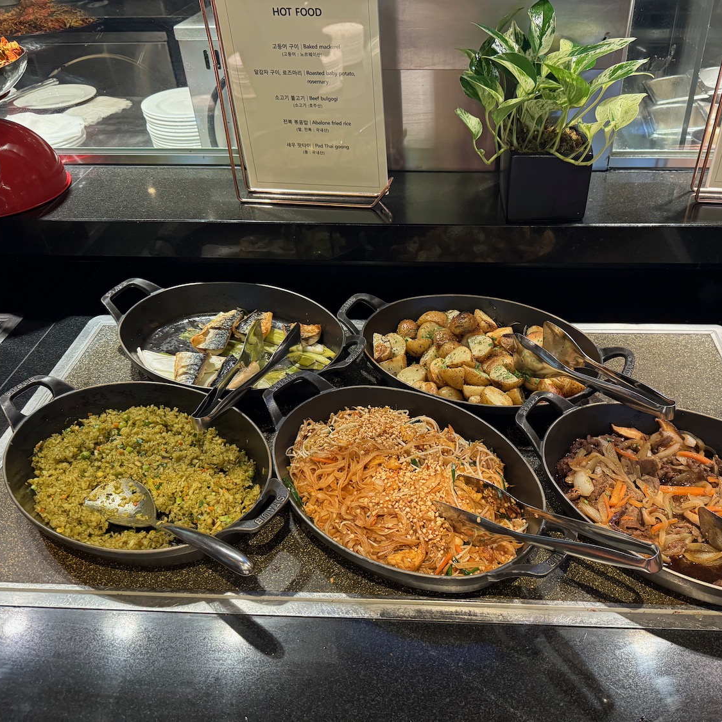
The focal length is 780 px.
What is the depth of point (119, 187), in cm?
126.9
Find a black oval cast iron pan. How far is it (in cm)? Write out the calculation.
Pixel: (468, 302)
Edge pixels: (339, 314), (633, 357)
Size in the image = sqrt((633 - 339)^2 + (357 - 314)^2) = 297 px
Real size: about 44.3 cm
Depth = focal length * real size / size in the image = 780 * 44.3 / 297 = 116.3 cm
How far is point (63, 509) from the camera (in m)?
0.881
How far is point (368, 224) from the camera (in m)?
1.153
